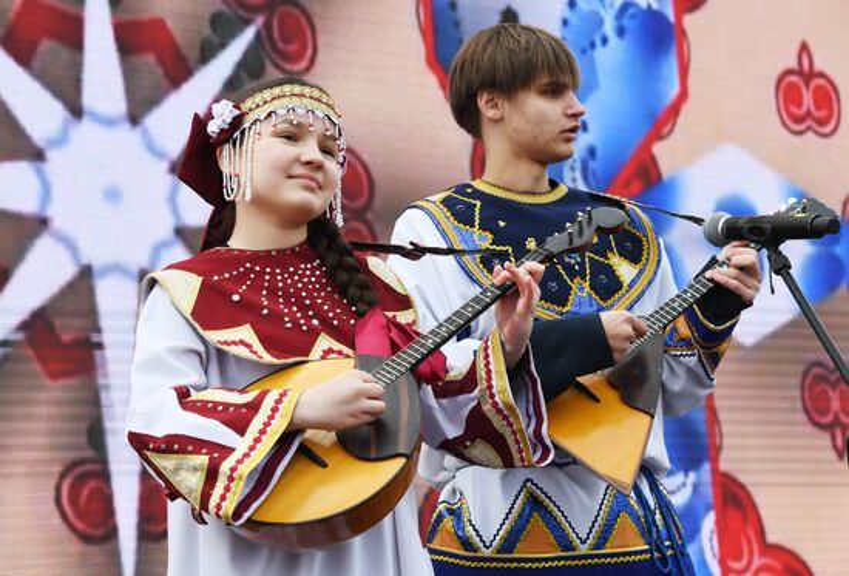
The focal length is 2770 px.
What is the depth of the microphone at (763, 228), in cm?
422.3
